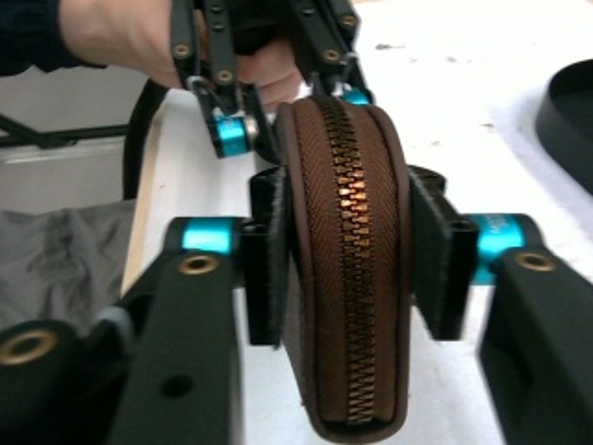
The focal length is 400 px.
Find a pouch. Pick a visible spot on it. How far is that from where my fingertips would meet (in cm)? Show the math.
Where the fingertips would meet: pixel (342, 245), depth ≈ 11.2 cm
Pouch: pixel (345, 369), depth ≈ 10.3 cm
Ahead = object depth - fingertip depth = 10.3 - 11.2 = -0.9 cm
Right of the fingertips ≈ 0.0 cm
Down from the fingertips ≈ 3.1 cm
Straight-line distance = √(ahead² + right² + down²) = √((-0.9)² + 0.0² + 3.1²) = 3.2 cm
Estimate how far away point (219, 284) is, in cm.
6.8
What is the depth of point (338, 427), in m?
0.110
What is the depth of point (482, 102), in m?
0.339
